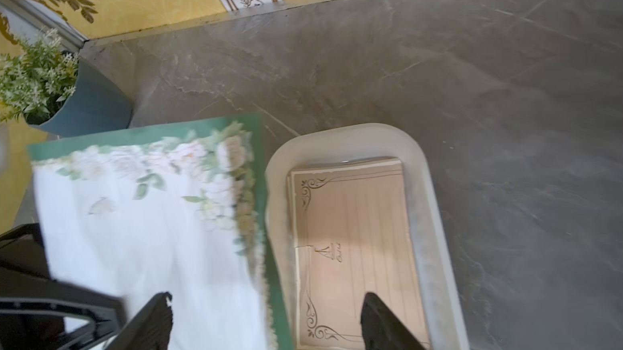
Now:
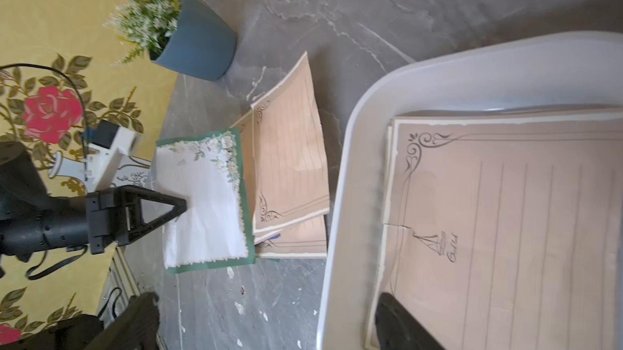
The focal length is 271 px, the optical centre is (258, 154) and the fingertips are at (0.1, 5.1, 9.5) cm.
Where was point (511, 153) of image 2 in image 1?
[357, 187]
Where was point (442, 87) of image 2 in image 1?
[317, 149]
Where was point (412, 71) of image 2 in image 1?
[301, 139]
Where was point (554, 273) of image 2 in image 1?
[388, 251]
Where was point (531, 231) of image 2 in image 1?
[375, 231]
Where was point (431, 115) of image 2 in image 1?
[312, 167]
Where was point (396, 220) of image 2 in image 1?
[303, 242]
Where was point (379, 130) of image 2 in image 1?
[283, 179]
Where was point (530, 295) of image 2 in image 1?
[381, 268]
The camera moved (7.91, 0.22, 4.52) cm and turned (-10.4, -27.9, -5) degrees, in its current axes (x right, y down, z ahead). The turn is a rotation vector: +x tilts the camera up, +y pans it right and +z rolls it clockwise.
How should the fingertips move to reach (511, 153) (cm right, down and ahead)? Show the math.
Same point in image 1: (357, 187)
Lens distortion: small
Corrected for the turn = (357, 187) rotated by (10.4, 27.9, 5) degrees = (553, 159)
Disparity in x = 553 - 511 = 42 px
Pixels from centre = 553 - 258 = 295 px
Depth = (focal length * move right - pixels from centre * move ahead) / disparity = (271 * 7.91 - 295 * 4.52) / 42 = (2143.61 - 1333.4) / 42 = 810.21 / 42 = 19.3 cm
Right of the camera = (x - centre x) * depth / focal length = (511 - 258) * 19.3 / 271 = 18.0 cm
Down from the camera = (y - centre y) * depth / focal length = (153 - 154) * 19.3 / 271 = -0.1 cm
Offset = (right, down, depth) - fingertips = (18.0, -0.1, 19.3) - (0.1, 5.1, 9.5) = (17.9, -5.2, 9.8) cm
Between the fingers? no
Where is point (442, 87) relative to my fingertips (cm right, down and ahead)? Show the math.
Same point in image 1: (317, 149)
Lens distortion: small
Corrected for the turn = (317, 149) rotated by (10.4, 27.9, 5) degrees = (494, 103)
Disparity in x = 494 - 442 = 52 px
Pixels from centre = 494 - 258 = 236 px
Depth = (focal length * move right - pixels from centre * move ahead) / disparity = (271 * 7.91 - 236 * 4.52) / 52 = (2143.61 - 1066.72) / 52 = 1076.89 / 52 = 20.7 cm
Right of the camera ≈ 14.0 cm
Down from the camera ≈ -4.8 cm
Offset = (right, down, depth) - fingertips = (14.0, -4.8, 20.7) - (0.1, 5.1, 9.5) = (13.9, -9.9, 11.2) cm
Between the fingers? no
